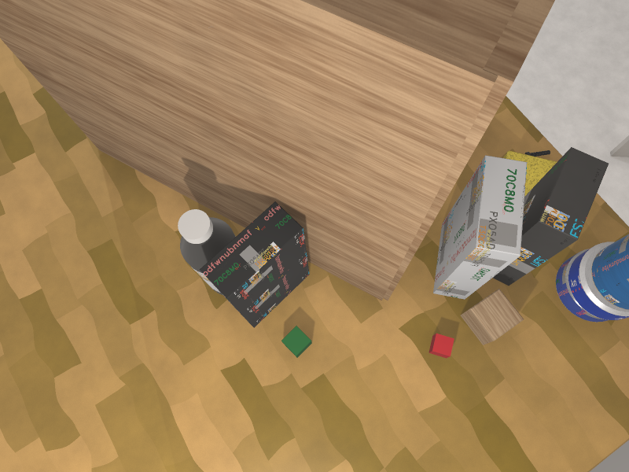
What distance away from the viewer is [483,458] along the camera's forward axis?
548 mm

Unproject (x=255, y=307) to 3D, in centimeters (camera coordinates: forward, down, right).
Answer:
(53.4, 7.7, -6.5)

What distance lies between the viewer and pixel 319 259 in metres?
0.592

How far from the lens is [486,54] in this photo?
0.204m

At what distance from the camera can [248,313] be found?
0.530 metres

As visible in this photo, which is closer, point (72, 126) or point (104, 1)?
point (104, 1)

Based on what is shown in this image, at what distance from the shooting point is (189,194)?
2.108 feet

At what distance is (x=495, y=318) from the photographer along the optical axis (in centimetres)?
55.3

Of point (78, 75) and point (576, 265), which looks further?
point (576, 265)

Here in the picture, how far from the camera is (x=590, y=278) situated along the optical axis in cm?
54.1

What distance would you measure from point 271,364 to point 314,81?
403 mm

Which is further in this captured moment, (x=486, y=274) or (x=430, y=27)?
(x=486, y=274)

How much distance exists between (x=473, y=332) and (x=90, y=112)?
20.11 inches

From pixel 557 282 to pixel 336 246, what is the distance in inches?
11.59

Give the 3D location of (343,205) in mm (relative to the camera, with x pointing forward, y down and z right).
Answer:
(401, -25, 23)

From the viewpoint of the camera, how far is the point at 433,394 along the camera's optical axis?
1.876ft

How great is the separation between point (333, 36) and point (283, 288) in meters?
0.379
